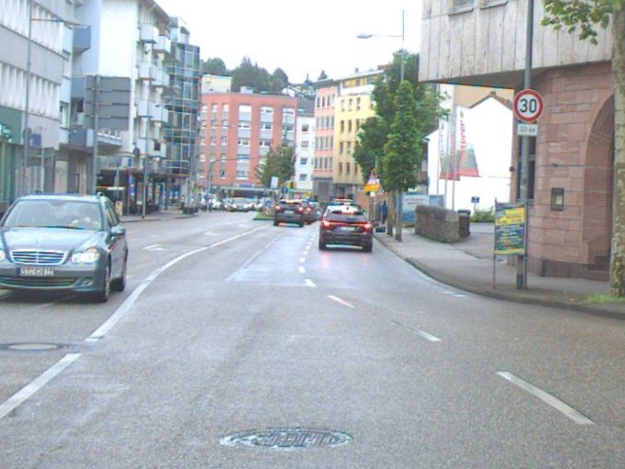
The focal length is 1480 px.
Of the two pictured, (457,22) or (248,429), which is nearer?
(248,429)

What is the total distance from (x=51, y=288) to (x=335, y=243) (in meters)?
31.5

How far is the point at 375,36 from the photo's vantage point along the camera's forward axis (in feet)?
219

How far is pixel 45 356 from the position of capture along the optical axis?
13.8 metres

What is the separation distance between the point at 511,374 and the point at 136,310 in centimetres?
789

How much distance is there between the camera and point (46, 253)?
20.5m

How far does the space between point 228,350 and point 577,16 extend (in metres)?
13.5

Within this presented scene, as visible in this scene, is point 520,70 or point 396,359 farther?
point 520,70

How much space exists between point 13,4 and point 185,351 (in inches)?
2291

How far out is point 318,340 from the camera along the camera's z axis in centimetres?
1537

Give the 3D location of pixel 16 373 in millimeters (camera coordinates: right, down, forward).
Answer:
(-2412, 1082, 12690)

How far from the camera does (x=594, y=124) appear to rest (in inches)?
1236

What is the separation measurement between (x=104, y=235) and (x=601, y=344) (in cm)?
899

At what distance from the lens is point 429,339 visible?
1553 cm

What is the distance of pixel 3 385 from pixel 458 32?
26430mm

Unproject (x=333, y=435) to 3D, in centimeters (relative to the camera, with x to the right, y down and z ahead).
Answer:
(14, 120, 940)

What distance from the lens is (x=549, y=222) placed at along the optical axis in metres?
33.0

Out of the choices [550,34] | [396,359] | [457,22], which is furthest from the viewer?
[457,22]

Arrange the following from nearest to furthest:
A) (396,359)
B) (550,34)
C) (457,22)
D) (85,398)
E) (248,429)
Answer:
(248,429) → (85,398) → (396,359) → (550,34) → (457,22)

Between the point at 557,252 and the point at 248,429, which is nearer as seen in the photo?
the point at 248,429

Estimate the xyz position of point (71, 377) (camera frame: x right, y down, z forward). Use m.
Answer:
(-1.92, 1.09, 12.32)

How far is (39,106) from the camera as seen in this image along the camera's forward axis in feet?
256

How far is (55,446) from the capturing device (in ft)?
29.6
